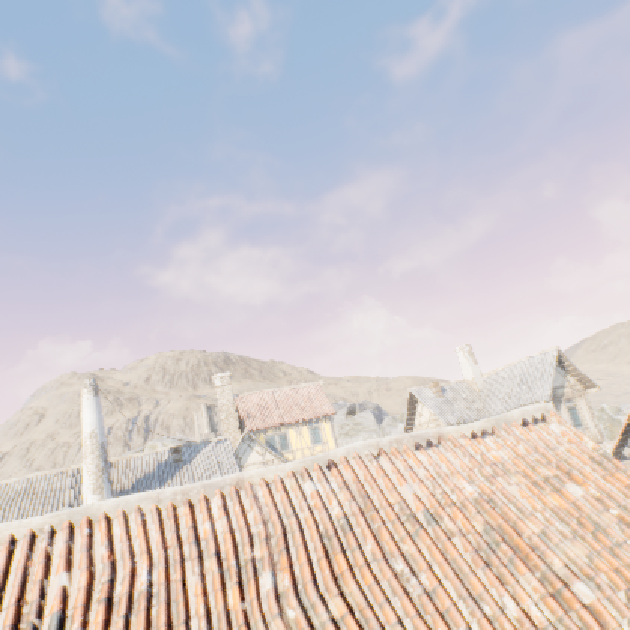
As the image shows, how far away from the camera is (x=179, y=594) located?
460 cm

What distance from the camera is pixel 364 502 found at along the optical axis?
5769 millimetres

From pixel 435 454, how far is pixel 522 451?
4.15ft

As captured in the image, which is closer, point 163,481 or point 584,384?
point 163,481

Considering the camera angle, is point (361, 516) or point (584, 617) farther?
point (361, 516)

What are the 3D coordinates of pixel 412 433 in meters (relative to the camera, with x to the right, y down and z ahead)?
(1.39, 1.74, 6.85)

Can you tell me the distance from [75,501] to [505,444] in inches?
817

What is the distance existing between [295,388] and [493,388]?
1486 centimetres

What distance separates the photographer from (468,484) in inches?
238

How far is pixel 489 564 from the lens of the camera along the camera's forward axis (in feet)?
16.6

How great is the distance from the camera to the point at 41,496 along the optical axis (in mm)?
21616

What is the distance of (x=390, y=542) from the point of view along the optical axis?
523 centimetres

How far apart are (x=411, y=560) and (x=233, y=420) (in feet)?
106

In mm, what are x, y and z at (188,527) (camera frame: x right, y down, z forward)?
(-1422, 2420, 5357)

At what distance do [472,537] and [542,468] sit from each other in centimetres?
173

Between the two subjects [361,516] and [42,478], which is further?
[42,478]

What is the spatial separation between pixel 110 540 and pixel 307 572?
2.16 meters

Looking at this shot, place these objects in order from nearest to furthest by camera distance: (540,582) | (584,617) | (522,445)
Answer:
(584,617)
(540,582)
(522,445)

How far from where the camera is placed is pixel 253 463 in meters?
33.3

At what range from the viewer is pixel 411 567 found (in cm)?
500

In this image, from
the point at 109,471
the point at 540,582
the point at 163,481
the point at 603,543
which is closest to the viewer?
the point at 540,582

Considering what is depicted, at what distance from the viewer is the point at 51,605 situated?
4.48m

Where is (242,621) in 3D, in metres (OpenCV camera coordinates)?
(-0.66, 2.84, 4.36)
